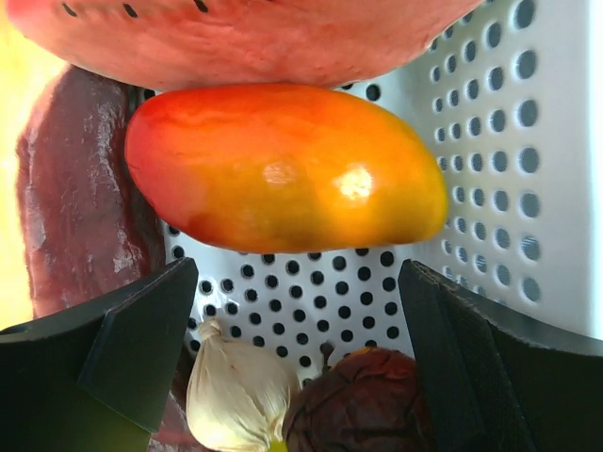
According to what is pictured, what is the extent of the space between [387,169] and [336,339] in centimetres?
9.2

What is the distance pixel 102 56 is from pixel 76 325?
0.280 feet

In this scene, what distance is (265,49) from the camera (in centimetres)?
10.8

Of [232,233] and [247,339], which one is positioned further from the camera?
[247,339]

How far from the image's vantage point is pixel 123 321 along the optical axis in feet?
0.284

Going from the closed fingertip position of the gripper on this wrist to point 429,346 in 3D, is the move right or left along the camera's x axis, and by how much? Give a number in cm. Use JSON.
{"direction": "right", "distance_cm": 4.3}

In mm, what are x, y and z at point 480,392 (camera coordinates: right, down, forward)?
(41, 38, 83)

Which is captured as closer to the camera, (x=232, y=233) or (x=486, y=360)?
(x=486, y=360)

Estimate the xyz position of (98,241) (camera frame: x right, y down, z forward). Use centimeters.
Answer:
(-8.4, 0.7, 15.0)

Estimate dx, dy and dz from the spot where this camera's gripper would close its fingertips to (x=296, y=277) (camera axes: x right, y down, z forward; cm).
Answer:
(0.0, 0.6, 1.9)

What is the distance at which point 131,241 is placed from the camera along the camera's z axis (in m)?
0.151

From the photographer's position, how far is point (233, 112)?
0.115m

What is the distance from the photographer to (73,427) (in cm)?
7.2

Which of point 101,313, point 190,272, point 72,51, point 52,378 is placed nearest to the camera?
point 52,378

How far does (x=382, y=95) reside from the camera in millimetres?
151

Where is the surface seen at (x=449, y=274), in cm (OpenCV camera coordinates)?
(5.5, 1.8, 13.9)

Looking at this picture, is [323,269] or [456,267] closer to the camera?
[456,267]

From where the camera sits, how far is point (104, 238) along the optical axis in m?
0.150

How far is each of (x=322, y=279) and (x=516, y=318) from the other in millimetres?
92

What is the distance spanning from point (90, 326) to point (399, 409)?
0.091m

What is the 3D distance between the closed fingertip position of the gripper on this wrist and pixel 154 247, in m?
0.063

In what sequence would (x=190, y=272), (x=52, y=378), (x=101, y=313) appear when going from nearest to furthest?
(x=52, y=378)
(x=101, y=313)
(x=190, y=272)

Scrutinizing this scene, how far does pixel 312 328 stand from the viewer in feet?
0.565

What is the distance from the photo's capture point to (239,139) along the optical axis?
0.371 feet

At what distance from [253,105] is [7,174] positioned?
107mm

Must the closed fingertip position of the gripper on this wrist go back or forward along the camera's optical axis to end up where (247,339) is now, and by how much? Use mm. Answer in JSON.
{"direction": "forward", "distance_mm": 24}

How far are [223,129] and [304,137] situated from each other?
0.025 metres
